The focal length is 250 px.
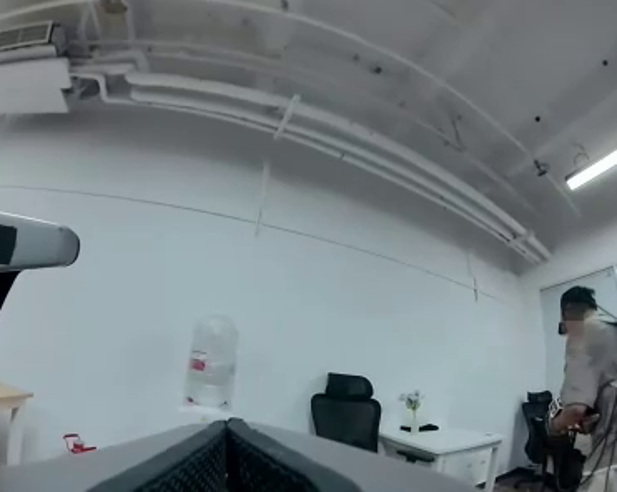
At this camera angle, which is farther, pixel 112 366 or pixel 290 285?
pixel 290 285

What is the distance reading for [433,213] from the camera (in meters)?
2.960

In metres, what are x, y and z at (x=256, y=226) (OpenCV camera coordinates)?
(-0.372, -0.148, 1.858)

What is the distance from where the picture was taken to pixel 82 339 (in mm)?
1010

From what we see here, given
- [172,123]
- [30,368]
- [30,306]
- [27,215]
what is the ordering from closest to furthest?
[30,368] < [30,306] < [27,215] < [172,123]

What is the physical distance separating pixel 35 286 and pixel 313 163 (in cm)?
246.1

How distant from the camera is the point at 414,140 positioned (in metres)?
2.826

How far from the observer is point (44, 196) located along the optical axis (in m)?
1.238

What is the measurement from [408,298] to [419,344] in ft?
1.337

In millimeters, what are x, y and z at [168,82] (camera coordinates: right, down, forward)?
(-834, -1142, 1413)

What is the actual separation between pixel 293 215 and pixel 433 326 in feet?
5.202

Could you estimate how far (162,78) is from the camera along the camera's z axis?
139.7 cm

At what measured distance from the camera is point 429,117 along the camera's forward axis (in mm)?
2693

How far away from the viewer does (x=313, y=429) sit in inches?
54.95

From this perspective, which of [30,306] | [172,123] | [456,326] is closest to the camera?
[30,306]

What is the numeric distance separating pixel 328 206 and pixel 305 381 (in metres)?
1.427

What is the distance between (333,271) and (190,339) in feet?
3.825

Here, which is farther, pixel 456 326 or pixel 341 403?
pixel 456 326

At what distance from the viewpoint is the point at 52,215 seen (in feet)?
3.998

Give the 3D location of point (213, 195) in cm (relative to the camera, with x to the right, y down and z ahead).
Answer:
(-69.2, -40.3, 182.3)

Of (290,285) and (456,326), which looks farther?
(456,326)

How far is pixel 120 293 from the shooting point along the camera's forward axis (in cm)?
123.5

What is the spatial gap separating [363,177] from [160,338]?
235.4 cm
